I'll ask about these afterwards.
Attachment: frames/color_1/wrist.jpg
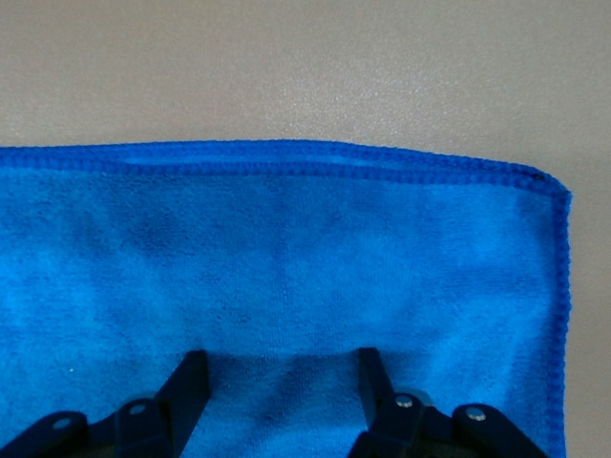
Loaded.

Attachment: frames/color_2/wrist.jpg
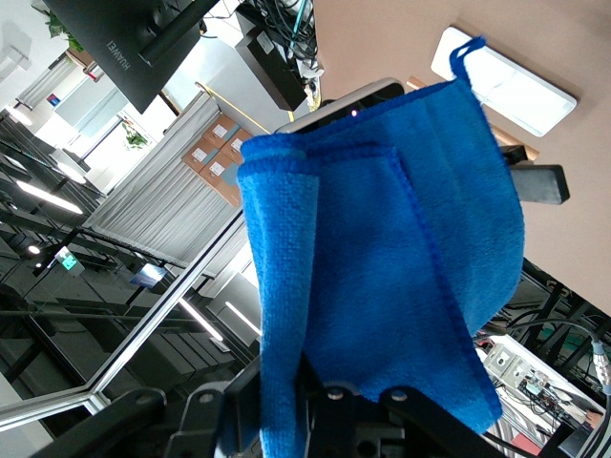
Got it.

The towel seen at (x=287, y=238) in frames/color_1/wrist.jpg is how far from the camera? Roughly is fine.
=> It's about 14 cm away.
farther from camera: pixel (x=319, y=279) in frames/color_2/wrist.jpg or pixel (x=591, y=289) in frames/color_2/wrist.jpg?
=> Pixel (x=591, y=289) in frames/color_2/wrist.jpg is further away.
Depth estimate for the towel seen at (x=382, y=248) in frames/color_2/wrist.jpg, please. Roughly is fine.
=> 16 cm or so.
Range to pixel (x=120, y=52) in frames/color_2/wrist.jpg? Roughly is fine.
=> Approximately 85 cm.
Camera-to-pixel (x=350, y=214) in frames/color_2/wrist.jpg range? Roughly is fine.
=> Its depth is about 16 cm.
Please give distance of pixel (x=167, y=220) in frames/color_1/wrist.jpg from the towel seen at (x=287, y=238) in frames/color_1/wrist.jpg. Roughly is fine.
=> It's about 5 cm.
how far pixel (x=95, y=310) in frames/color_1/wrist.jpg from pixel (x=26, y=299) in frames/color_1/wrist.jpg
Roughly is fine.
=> Roughly 3 cm.
